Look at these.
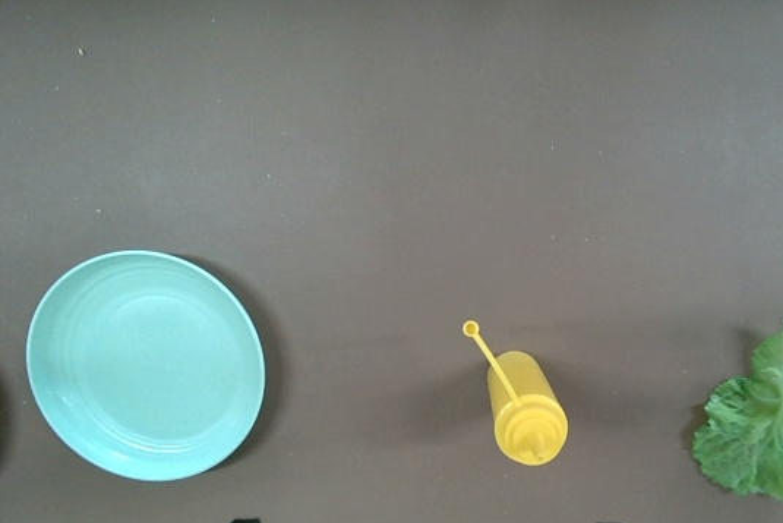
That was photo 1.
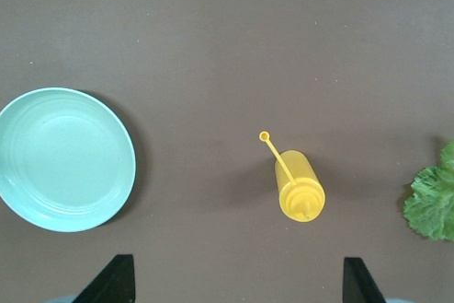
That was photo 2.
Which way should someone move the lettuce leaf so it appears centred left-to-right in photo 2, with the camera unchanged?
left
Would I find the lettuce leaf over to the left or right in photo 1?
right
